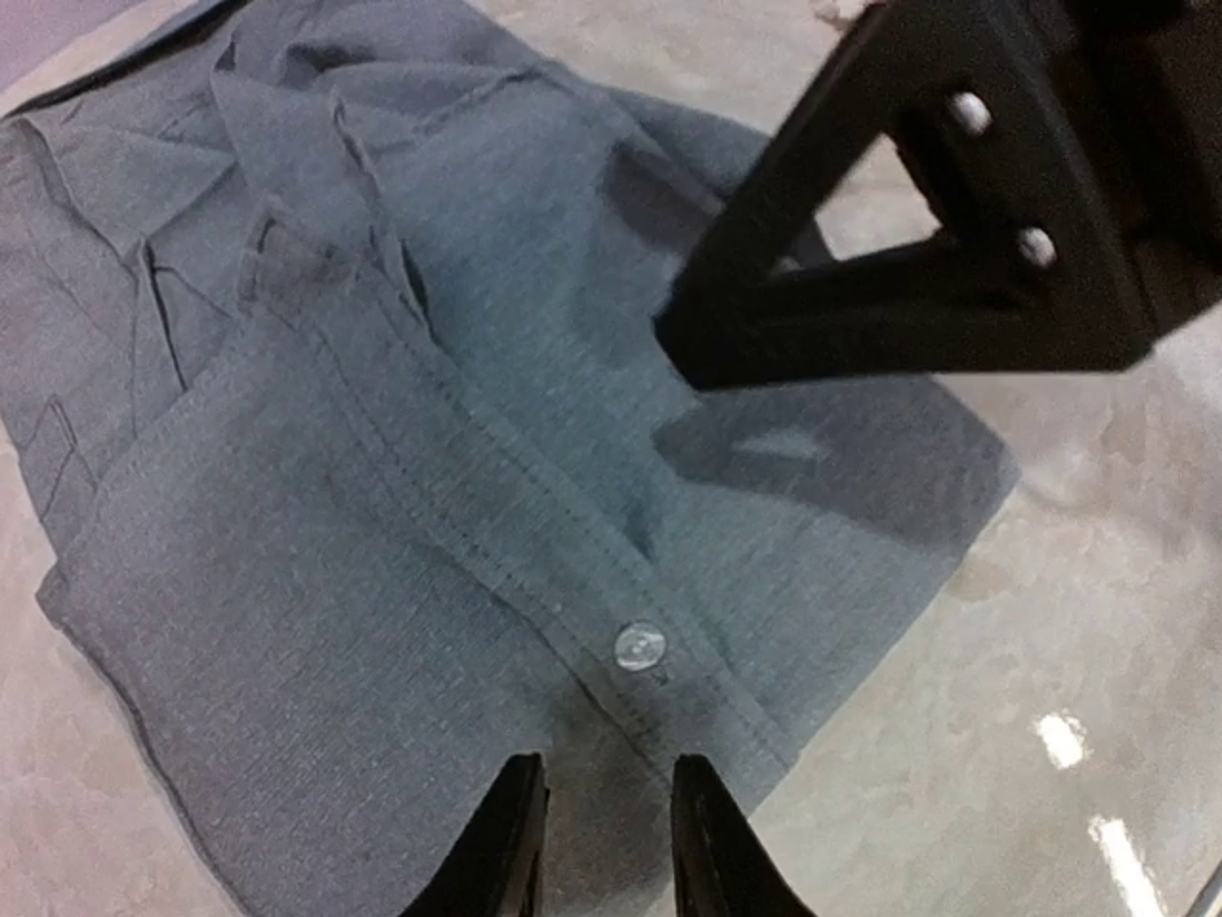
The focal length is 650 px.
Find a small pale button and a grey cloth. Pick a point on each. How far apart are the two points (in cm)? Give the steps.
Small pale button: pixel (638, 644), depth ≈ 15.0 cm
Grey cloth: pixel (371, 457), depth ≈ 16.6 cm
Gap across the image ≈ 8.3 cm
Depth gap = 16.6 − 15.0 = 1.6 cm
Straight-line distance = √(gap across the image² + depth gap²) = √(8.3² + 1.6²) = 8.5 cm
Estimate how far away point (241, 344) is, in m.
0.176
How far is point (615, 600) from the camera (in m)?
0.153
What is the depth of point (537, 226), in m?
0.180
